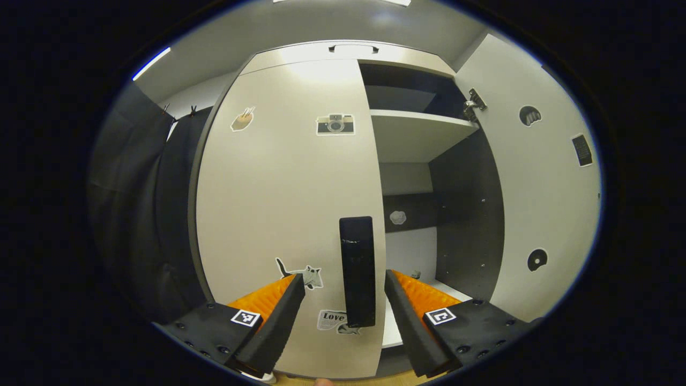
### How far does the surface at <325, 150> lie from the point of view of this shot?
Roughly 19.9 centimeters.

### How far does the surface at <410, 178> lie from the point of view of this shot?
Roughly 49.4 centimeters.

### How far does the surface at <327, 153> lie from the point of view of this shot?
Roughly 19.8 centimeters.

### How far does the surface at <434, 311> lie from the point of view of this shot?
Roughly 6.5 centimeters.

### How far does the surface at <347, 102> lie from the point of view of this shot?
Roughly 21.4 centimeters.

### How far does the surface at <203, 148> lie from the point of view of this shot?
Roughly 19.9 centimeters.

